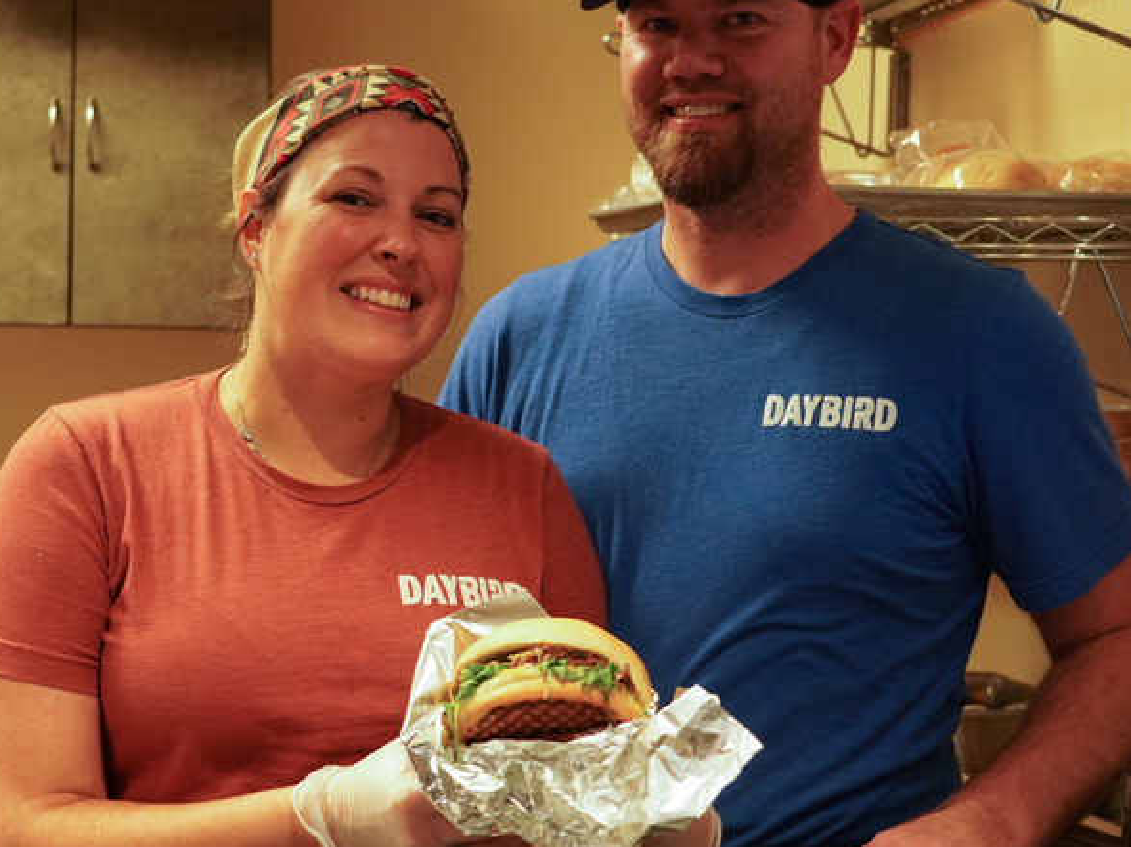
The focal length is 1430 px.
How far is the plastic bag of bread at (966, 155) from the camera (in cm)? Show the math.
Opposite edges: (891, 160), (1064, 166)
Physical size ≈ 20.6 cm
Size in pixels = √((1064 - 891)² + (166 - 160)²) = 173 px
Distance from the camera = focal length × physical size / size in pixels = 1430 × 20.6 / 173 = 170.3 cm
